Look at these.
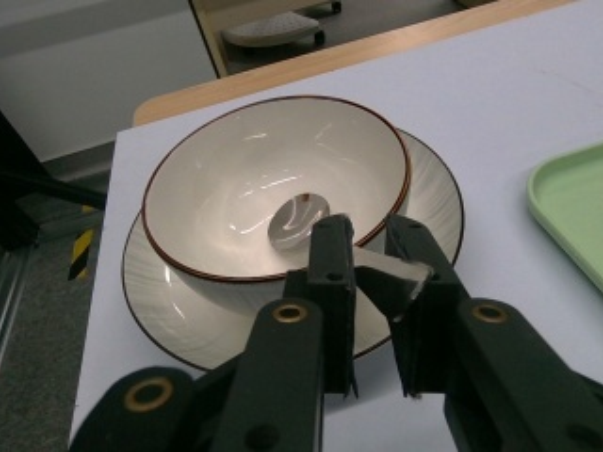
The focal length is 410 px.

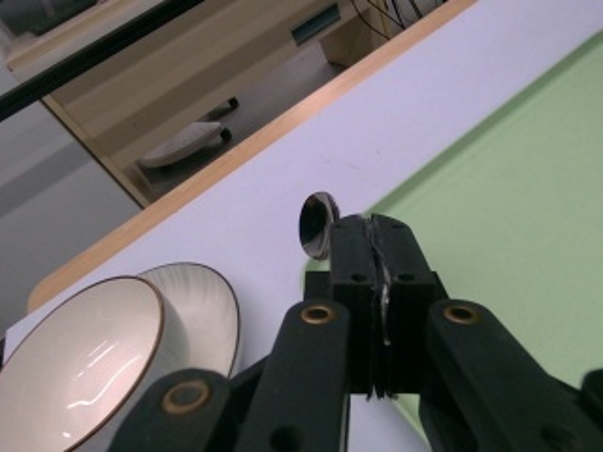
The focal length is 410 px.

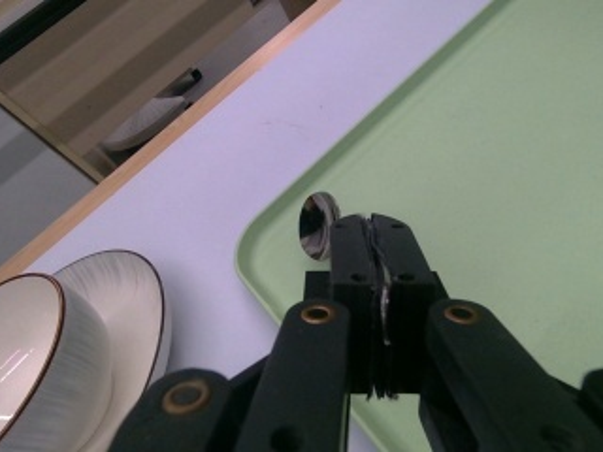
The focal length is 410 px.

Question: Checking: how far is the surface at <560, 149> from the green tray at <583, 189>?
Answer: 0.029 m.

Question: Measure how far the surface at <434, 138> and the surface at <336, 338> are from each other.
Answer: 0.219 m.

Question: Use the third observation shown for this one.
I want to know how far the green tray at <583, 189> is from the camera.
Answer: 0.190 m.

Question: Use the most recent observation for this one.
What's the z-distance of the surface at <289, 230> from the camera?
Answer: 0.266 m.

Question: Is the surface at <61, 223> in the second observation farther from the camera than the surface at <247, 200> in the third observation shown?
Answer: Yep.

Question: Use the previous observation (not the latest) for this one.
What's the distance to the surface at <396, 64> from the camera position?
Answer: 0.483 m.

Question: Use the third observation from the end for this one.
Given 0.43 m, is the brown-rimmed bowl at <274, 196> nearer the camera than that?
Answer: Yep.

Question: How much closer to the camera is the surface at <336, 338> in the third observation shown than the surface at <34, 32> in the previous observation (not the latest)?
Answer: 1.295 m.

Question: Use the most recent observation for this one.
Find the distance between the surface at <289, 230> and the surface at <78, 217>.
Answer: 0.306 m.

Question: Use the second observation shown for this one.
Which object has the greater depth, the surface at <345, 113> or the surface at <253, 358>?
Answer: The surface at <345, 113>.

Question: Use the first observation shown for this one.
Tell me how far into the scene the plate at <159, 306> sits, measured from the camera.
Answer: 0.200 m.

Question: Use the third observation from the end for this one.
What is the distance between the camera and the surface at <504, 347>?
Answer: 0.061 m.

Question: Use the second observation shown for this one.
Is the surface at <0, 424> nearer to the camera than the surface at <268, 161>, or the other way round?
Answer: The surface at <0, 424>.

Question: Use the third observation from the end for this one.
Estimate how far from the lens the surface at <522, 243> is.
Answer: 0.210 m.

